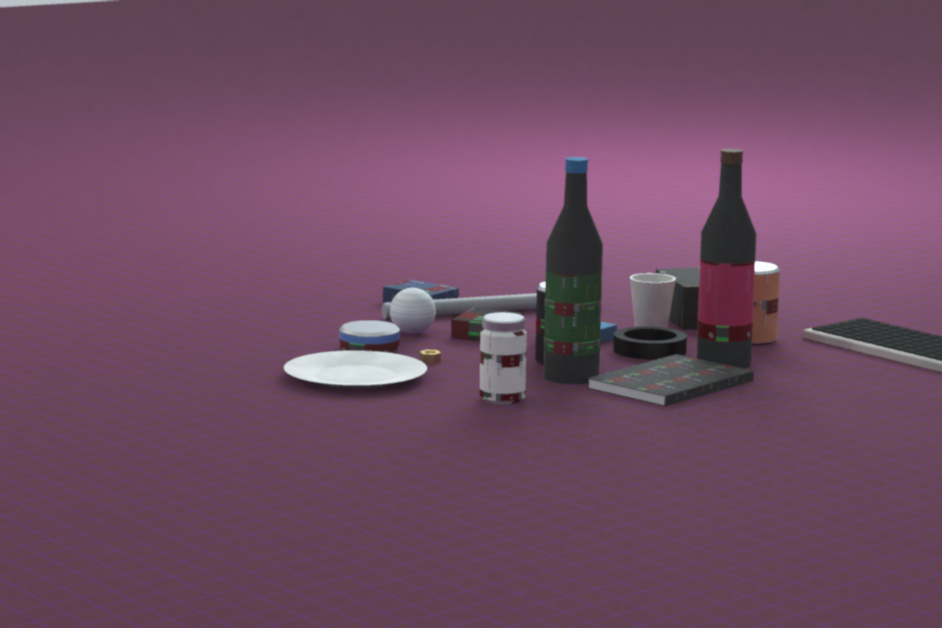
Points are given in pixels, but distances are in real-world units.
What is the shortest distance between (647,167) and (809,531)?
245.2cm

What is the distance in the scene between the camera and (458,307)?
381.5 cm

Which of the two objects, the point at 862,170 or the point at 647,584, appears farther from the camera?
the point at 862,170

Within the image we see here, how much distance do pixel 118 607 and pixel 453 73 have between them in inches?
165.62

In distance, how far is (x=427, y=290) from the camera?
3.88 meters

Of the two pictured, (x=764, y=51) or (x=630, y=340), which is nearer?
(x=630, y=340)

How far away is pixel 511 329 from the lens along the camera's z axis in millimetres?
3295

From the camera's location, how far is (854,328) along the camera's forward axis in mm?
3710

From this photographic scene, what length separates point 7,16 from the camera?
7780mm

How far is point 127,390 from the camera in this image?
3.36 m

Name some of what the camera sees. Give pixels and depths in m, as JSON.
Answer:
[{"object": "jar", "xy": [503, 358], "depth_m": 3.300}, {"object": "can", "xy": [369, 336], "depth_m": 3.552}]

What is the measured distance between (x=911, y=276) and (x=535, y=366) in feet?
2.99

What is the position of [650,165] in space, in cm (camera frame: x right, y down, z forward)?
(36.7, -30.6, 522.4)

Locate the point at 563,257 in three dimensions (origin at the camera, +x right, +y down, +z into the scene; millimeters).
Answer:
(123, -76, 3394)

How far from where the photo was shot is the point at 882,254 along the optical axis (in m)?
4.34

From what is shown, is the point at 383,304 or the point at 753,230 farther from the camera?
the point at 383,304

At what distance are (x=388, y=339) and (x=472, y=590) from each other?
101.2cm

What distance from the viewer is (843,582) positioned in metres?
2.63
